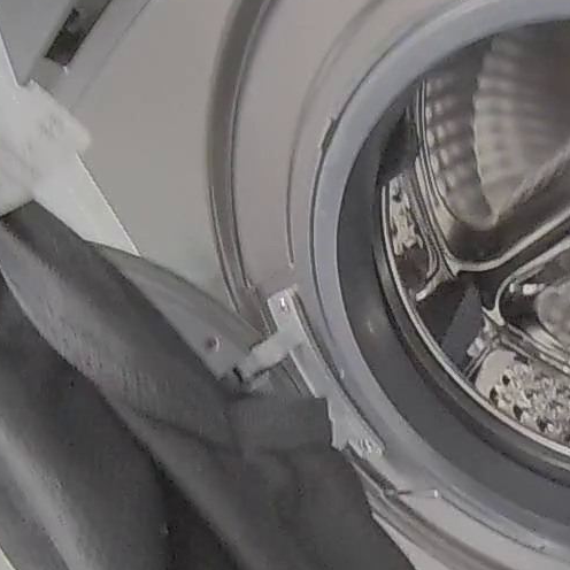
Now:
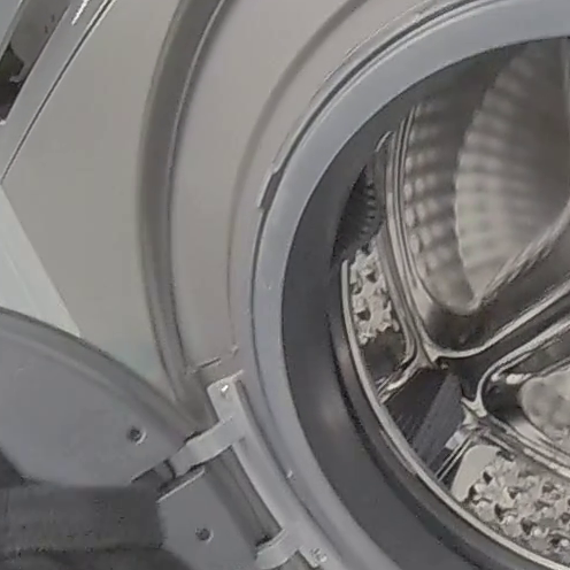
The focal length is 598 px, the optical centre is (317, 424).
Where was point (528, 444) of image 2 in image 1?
[542, 350]
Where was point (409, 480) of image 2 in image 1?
[444, 381]
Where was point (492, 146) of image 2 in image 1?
[505, 70]
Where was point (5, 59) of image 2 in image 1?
[70, 14]
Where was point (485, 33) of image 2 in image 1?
[511, 11]
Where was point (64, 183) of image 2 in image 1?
[129, 125]
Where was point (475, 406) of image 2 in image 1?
[493, 314]
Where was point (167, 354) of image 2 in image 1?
[229, 273]
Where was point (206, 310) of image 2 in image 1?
[265, 234]
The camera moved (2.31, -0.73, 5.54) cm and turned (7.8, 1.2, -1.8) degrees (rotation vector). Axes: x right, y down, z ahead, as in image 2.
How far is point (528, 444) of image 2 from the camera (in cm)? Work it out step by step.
Match in image 1: (542, 350)
Lens distortion: too large to triangulate
Estimated depth ≈ 57.7 cm
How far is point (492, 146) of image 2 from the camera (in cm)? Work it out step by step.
Match in image 1: (505, 70)
Lens distortion: too large to triangulate
Estimated depth ≈ 45.6 cm
